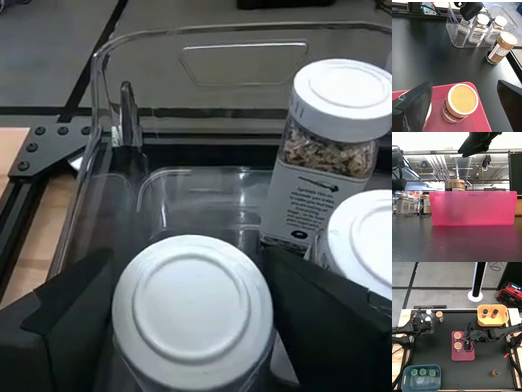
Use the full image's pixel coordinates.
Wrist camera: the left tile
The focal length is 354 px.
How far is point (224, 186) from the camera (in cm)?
26.3
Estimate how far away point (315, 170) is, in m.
0.165
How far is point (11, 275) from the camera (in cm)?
23.6
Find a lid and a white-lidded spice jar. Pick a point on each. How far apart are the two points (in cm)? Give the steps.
Lid: at (132, 325), depth ≈ 8.4 cm
White-lidded spice jar: at (194, 310), depth ≈ 8.4 cm
Gap in the image plane ≈ 1.5 cm
Depth gap = 8.4 − 8.4 = 0.0 cm
Total distance = √(gap in the image plane² + depth gap²) = √(1.5² + 0.0²) = 1.5 cm
